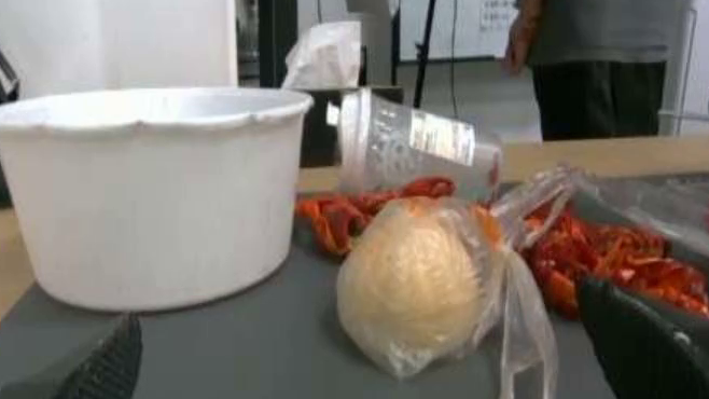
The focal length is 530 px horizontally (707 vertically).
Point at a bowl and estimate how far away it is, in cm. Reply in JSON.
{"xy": [150, 196], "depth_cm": 29.7}
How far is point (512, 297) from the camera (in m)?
0.279
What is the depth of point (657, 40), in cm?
120.0
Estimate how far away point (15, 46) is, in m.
0.720
